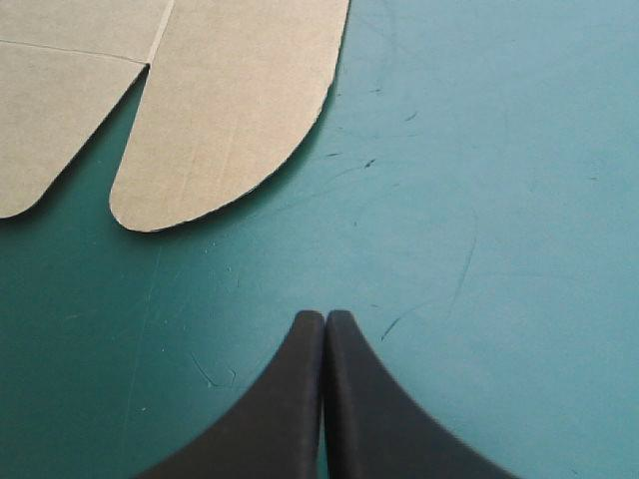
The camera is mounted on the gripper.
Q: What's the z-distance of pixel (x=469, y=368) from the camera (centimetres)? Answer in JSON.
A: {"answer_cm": 19.3}
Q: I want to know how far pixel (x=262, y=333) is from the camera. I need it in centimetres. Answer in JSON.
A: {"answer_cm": 20.4}
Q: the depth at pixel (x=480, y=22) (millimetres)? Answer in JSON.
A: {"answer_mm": 256}
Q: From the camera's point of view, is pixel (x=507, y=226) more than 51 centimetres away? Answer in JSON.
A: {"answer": false}
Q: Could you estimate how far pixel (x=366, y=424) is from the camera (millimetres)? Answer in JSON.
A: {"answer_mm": 72}
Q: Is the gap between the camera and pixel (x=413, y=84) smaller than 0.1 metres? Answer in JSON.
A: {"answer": false}
